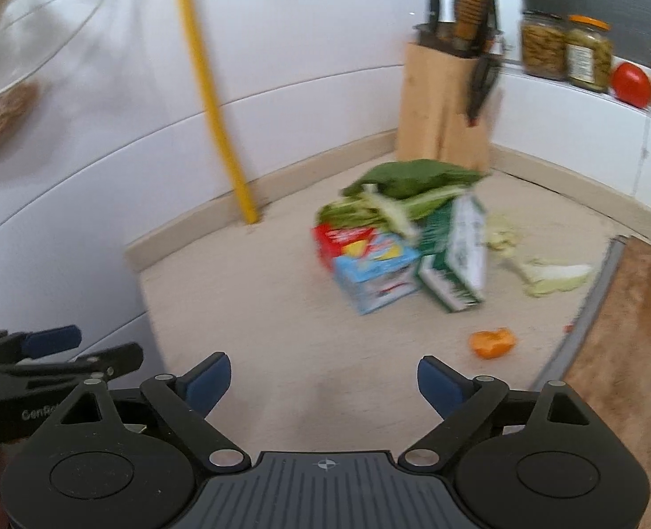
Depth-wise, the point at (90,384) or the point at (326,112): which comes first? the point at (90,384)
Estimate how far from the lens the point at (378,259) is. 29.1cm
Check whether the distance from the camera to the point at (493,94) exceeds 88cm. no
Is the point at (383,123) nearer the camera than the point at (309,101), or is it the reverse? the point at (309,101)
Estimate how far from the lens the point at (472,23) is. 30.1cm
